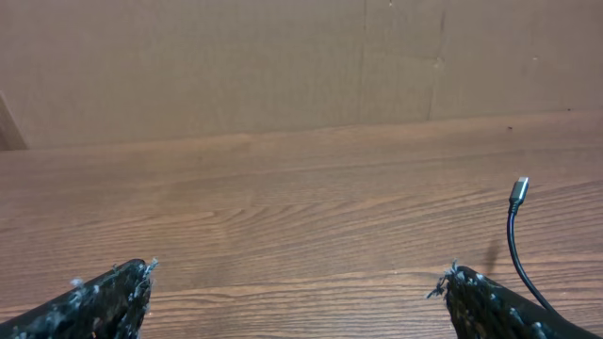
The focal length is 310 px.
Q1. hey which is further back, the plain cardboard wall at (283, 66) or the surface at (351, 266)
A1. The plain cardboard wall at (283, 66) is the farther one.

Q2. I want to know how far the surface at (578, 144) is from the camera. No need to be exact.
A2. Looks like 51cm.

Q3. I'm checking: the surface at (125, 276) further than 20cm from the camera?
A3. Nope

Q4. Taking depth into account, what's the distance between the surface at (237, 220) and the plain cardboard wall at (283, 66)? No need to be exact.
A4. Just about 32cm.

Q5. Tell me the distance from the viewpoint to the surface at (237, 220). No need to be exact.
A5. It's about 38cm away.

